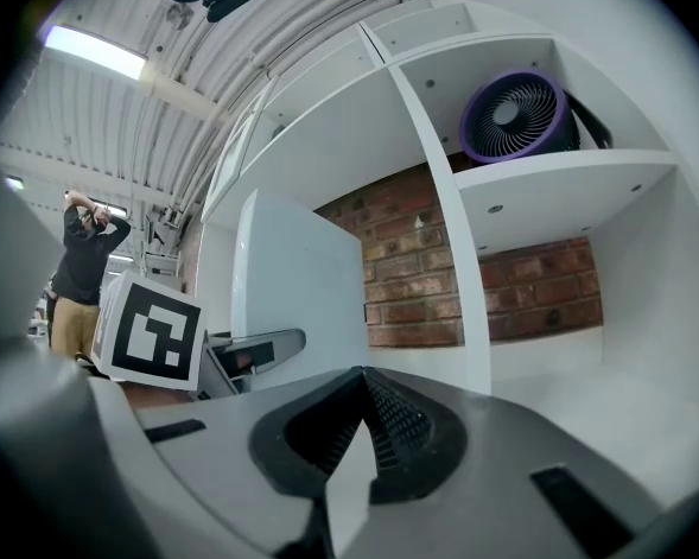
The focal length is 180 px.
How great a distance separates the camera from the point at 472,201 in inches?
4.88

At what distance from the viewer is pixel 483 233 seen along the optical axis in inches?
7.29

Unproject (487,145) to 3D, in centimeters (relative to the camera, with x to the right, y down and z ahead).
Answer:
(17.9, -18.1, 16.7)

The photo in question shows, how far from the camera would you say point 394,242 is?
48.4 centimetres

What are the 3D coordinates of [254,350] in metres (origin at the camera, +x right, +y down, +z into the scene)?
(-0.089, 0.066, 0.151)

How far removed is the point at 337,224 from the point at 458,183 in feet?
1.73

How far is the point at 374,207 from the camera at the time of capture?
0.53m

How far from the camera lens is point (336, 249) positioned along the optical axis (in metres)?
0.30

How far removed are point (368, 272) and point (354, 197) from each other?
0.885 ft

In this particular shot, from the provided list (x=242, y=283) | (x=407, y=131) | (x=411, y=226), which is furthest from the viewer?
(x=411, y=226)

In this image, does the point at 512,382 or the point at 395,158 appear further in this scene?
the point at 395,158

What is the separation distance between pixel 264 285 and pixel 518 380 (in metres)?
0.42

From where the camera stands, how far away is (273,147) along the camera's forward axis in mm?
324

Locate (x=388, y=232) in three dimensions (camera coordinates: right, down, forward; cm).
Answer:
(11.1, -13.7, 49.8)

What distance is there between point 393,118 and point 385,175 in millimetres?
167

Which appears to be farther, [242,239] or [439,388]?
[242,239]

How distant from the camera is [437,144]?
0.402ft

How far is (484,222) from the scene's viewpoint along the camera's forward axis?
6.26 inches

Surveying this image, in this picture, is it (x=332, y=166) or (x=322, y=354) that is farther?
(x=332, y=166)

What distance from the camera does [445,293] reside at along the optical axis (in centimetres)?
39.3

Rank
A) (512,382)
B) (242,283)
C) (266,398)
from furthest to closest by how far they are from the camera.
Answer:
(512,382) > (242,283) > (266,398)

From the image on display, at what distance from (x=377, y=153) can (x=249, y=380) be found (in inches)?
18.49

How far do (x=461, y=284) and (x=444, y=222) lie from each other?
380mm
